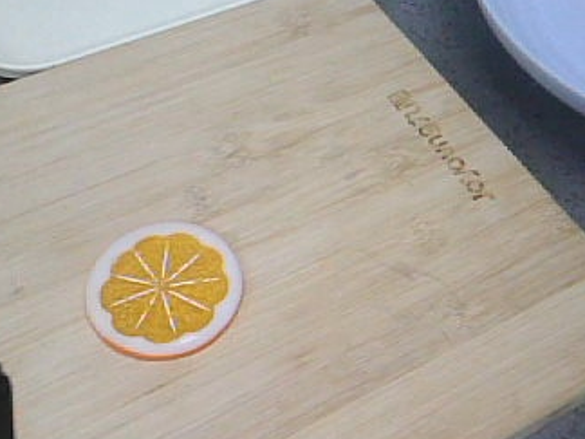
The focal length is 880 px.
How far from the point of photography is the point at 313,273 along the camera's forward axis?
337 mm

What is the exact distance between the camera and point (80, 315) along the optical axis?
324mm

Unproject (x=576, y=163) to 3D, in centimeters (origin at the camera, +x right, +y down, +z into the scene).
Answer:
(12.6, -2.5, 38.7)

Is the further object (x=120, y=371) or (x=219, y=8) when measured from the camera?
(x=219, y=8)

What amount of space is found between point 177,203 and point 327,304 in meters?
0.075

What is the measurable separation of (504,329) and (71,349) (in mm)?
155

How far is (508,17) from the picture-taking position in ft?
1.319

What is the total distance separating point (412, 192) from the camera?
0.359m

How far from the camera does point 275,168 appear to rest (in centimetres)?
36.8

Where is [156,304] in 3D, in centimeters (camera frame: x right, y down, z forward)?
(-4.9, 3.1, 32.4)

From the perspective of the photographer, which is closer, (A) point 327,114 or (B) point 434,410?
(B) point 434,410

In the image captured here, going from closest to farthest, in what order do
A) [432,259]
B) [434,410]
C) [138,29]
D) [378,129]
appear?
[434,410] → [432,259] → [378,129] → [138,29]

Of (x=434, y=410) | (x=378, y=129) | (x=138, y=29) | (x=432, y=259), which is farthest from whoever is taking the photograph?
(x=138, y=29)

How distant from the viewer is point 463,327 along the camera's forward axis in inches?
12.70

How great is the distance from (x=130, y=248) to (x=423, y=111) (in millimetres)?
140

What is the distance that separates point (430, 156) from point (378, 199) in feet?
0.106

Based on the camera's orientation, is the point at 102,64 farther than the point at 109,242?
Yes

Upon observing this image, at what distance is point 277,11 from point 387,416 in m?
0.211

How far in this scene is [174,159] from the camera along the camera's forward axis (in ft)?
1.213

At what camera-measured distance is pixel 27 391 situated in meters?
0.307

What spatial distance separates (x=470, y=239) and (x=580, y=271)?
43 millimetres

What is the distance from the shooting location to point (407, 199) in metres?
0.357

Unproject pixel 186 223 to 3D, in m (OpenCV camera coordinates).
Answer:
(-0.041, 0.001, 0.347)
